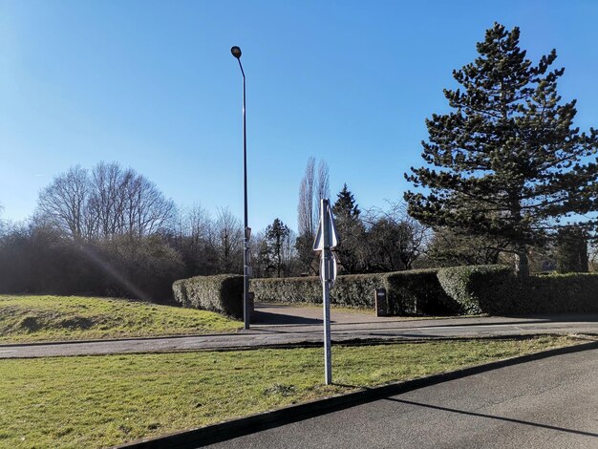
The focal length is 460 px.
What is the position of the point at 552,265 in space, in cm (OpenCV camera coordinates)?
(2894, 463, 5247)

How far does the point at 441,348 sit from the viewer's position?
1114cm

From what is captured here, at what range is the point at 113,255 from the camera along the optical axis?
42.9 m

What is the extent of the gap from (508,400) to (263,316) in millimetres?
18413

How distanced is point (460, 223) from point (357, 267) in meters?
17.5

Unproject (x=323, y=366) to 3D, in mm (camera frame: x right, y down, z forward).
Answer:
(480, 2798, 9070)

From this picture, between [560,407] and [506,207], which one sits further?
[506,207]

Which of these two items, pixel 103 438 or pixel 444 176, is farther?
pixel 444 176

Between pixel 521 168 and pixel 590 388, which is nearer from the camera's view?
pixel 590 388

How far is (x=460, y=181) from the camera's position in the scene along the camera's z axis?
23.8 m

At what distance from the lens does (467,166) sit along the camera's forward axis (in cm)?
2447

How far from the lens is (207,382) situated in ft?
25.4

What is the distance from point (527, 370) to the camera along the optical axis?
8266 mm

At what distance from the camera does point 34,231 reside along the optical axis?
146 feet

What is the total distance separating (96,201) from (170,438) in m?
61.4

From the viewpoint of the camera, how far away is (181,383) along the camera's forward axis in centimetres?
768

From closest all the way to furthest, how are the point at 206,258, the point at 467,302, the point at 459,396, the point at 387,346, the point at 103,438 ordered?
the point at 103,438, the point at 459,396, the point at 387,346, the point at 467,302, the point at 206,258

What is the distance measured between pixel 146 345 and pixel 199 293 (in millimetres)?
13176

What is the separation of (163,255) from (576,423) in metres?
43.0

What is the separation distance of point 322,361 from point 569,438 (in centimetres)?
553

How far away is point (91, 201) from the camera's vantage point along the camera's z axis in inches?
2375

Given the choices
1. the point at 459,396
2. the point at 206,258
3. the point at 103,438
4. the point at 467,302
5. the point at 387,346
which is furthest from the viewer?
the point at 206,258

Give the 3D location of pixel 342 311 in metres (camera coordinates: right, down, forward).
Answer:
(2.54, 5.11, 26.91)
